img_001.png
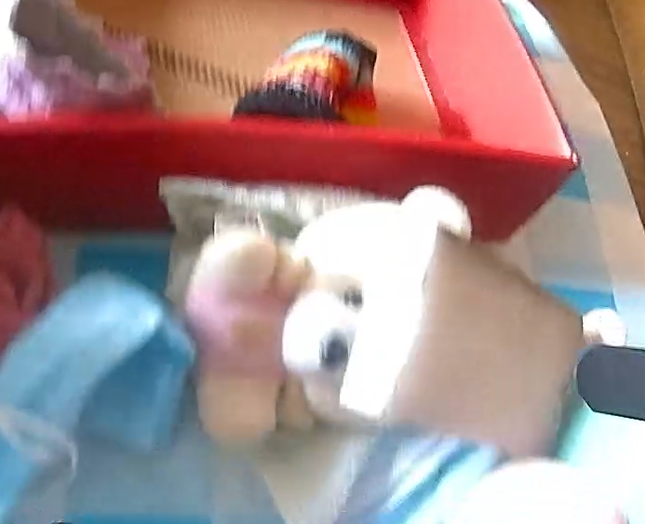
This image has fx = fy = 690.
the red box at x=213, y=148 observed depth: 241 mm.
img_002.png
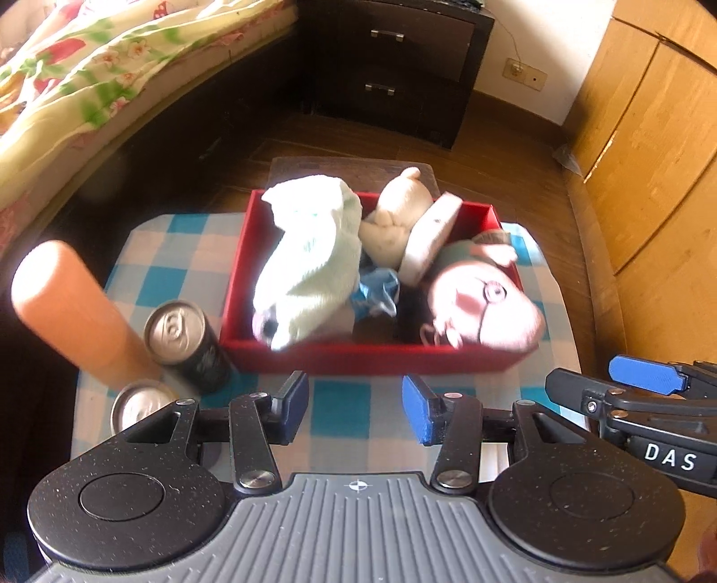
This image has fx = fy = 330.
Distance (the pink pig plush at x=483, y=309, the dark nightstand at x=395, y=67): 875 mm.
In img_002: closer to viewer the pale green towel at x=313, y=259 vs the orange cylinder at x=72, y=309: The orange cylinder.
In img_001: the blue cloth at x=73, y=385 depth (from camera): 200 mm.
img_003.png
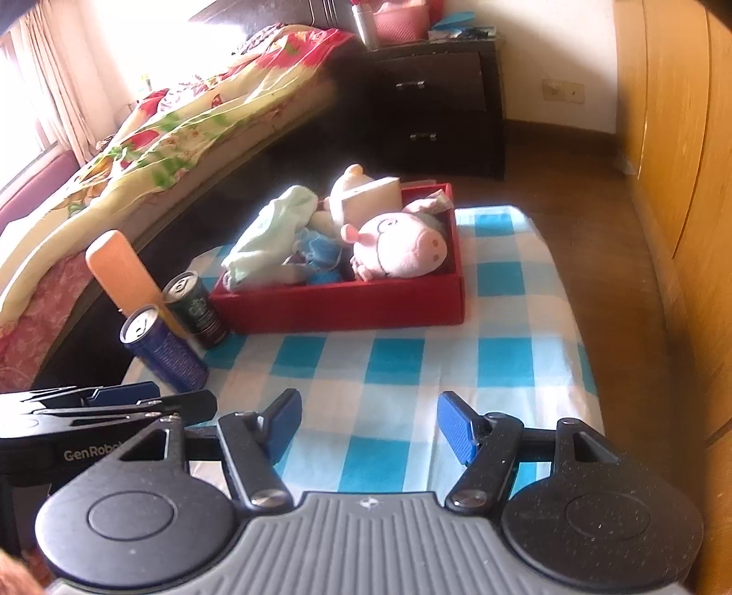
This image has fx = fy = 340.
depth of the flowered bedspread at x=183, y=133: 631 mm.
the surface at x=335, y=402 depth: 323 mm.
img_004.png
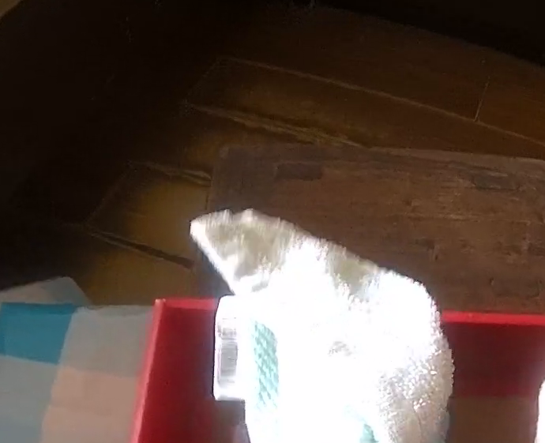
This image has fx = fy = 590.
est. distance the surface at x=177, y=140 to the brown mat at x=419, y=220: 500 mm.
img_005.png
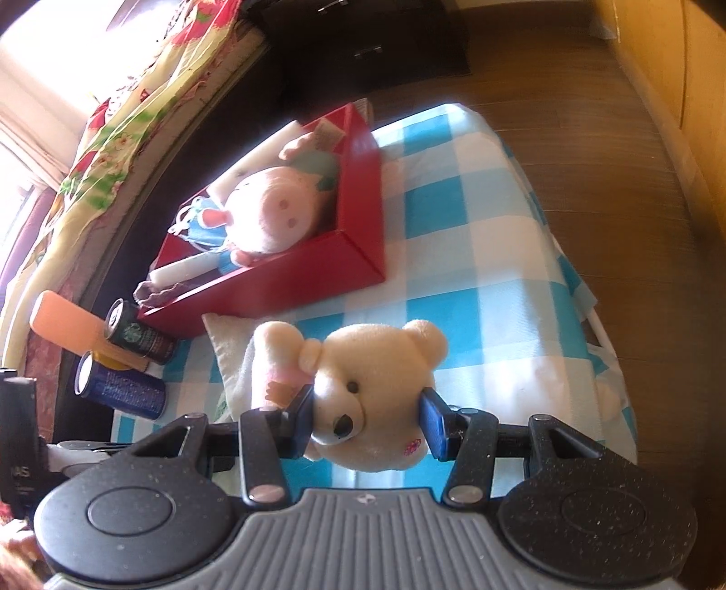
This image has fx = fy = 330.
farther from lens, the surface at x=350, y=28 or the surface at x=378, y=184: The surface at x=350, y=28.
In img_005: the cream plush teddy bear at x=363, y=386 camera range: 127 mm.
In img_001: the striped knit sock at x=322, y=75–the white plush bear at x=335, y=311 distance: 115 mm.
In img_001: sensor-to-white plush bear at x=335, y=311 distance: 222 mm.
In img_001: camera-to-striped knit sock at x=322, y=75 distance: 287 mm.
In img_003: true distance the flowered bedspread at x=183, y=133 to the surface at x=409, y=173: 798 mm.
